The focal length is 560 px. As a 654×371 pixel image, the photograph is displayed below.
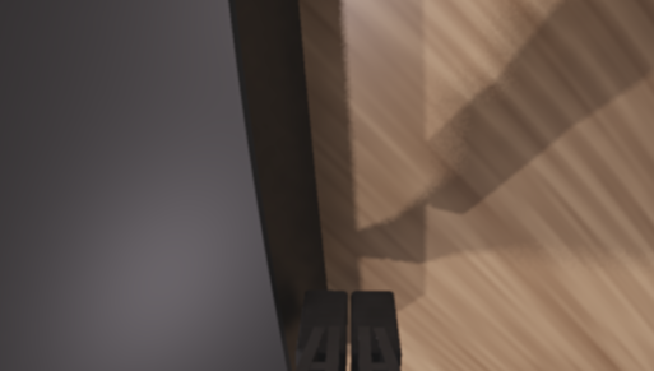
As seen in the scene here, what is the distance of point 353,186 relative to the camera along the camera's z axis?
135mm

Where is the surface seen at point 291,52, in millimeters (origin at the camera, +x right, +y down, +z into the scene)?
(-7, -27, 112)

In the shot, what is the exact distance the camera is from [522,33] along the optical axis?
10.9cm

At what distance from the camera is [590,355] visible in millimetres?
146

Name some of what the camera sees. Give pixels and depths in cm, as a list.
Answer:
- box [91, 111]: 9.7 cm

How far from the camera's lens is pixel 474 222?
0.436ft

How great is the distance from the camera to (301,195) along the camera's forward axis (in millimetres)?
123

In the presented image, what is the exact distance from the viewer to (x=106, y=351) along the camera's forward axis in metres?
0.131

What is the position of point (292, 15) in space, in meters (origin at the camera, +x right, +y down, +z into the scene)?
(-0.007, -0.035, 0.111)

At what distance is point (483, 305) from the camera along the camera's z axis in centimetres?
14.4

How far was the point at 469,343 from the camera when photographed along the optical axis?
0.152 metres
